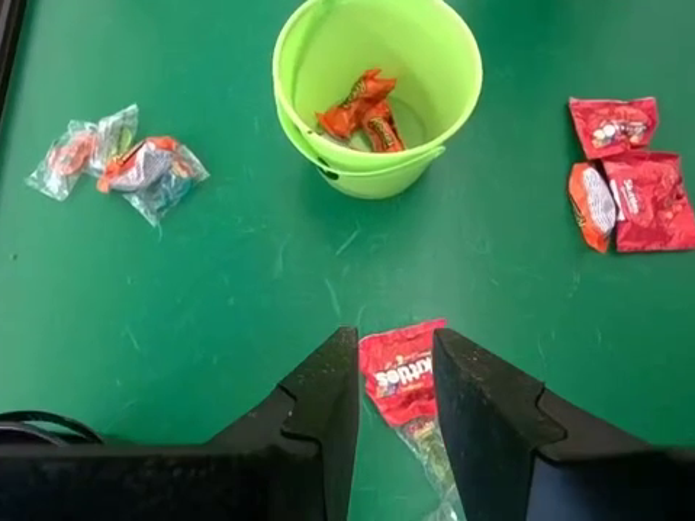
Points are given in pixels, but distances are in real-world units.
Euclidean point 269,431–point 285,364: 0.338 m
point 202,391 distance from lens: 0.385 m
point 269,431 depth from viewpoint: 0.061 m
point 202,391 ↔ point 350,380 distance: 0.337 m
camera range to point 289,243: 0.417 m
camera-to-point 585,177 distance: 0.413 m
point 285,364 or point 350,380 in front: point 350,380
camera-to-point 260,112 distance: 0.450 m
